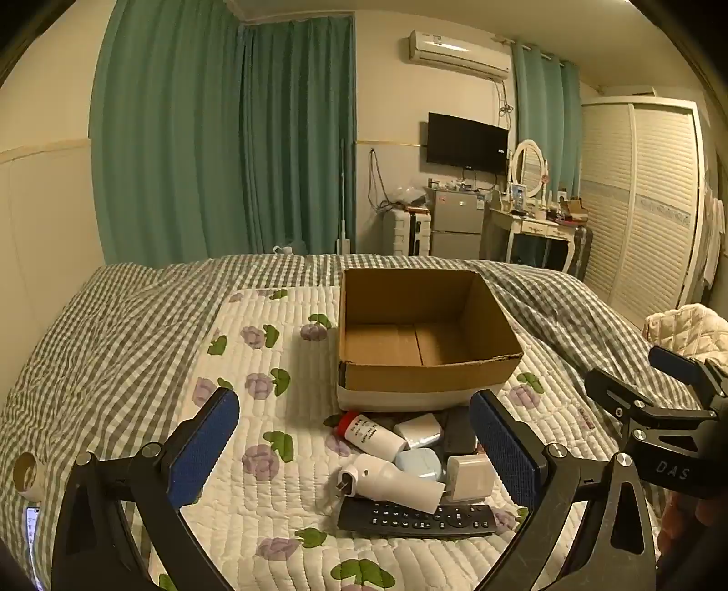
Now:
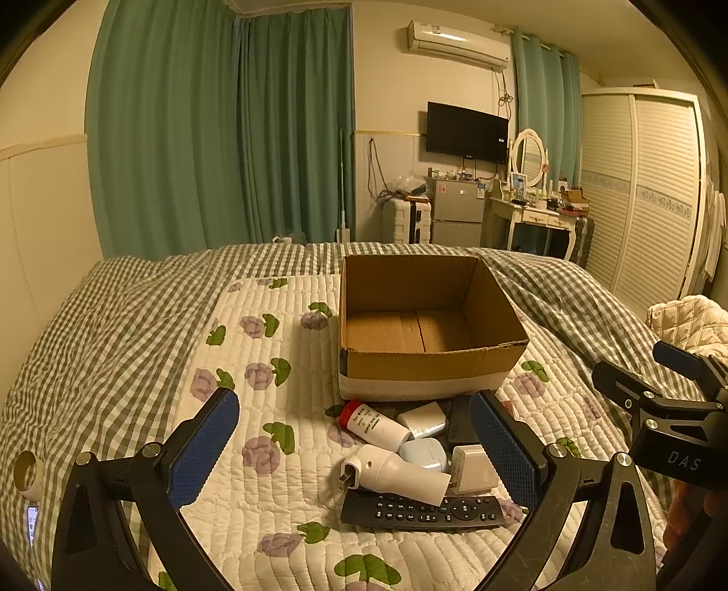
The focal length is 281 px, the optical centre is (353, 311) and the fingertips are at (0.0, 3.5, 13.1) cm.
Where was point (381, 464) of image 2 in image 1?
[377, 473]
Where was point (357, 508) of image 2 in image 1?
[354, 515]
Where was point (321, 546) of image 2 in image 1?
[318, 550]
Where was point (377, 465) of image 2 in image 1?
[374, 474]
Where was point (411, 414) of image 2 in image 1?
[407, 424]
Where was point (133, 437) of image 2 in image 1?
[136, 443]
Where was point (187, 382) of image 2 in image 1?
[189, 390]
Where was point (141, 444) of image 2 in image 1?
[142, 446]
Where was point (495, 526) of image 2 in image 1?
[488, 533]
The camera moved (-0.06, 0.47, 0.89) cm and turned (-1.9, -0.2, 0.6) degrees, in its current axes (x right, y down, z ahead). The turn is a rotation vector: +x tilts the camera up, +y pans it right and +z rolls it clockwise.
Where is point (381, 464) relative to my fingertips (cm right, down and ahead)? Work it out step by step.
Same point in image 1: (377, 473)
Lens distortion: too large to triangulate
Estimated depth ≈ 22.2 cm
Right of the camera ≈ 2.5 cm
Down from the camera ≈ 13.6 cm
Offset = (right, down, depth) - fingertips = (2.5, 13.6, 22.2) - (0.0, 3.5, 13.1) = (2.5, 10.1, 9.1) cm
Between the fingers? no
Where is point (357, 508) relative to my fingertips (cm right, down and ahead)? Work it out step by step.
Same point in image 1: (354, 515)
Lens distortion: too large to triangulate
Estimated depth ≈ 20.1 cm
Right of the camera ≈ 0.4 cm
Down from the camera ≈ 17.3 cm
Offset = (right, down, depth) - fingertips = (0.4, 17.3, 20.1) - (0.0, 3.5, 13.1) = (0.4, 13.8, 7.0) cm
Between the fingers? no
